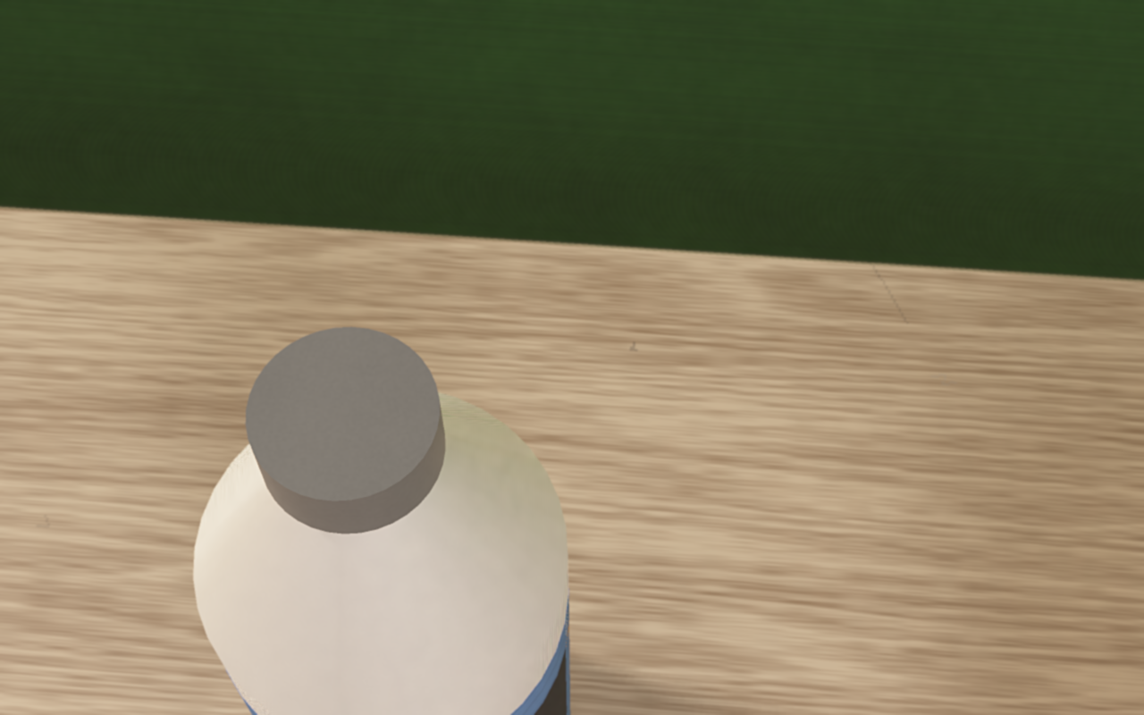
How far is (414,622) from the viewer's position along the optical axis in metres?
0.286

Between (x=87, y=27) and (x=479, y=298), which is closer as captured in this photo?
(x=479, y=298)

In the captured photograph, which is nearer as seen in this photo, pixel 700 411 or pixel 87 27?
pixel 700 411

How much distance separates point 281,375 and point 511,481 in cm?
5.5

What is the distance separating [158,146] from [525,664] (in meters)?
0.549

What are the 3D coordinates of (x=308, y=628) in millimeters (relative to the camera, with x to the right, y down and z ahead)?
(-44, 46, 287)

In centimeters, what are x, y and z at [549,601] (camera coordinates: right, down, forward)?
(-0.4, 4.4, 30.7)

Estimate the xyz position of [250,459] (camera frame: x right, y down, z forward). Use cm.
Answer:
(-5.7, 1.8, 30.4)

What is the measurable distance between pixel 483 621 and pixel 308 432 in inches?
2.10

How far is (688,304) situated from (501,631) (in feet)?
0.690

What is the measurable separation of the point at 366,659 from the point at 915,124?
1.669ft

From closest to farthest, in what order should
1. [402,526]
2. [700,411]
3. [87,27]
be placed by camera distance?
[402,526], [700,411], [87,27]

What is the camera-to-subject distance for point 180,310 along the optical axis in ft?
1.616

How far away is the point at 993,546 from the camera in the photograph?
45.7 centimetres

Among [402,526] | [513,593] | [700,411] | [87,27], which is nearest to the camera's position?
[402,526]

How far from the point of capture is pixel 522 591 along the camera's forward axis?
0.985ft

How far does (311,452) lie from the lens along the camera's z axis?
26.0 centimetres

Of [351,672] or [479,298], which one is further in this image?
[479,298]

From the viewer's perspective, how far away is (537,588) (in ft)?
0.997

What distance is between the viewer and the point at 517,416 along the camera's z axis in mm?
476

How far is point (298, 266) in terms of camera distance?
0.500 meters

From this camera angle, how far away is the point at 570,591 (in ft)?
1.482

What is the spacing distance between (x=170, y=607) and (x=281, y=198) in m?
0.407
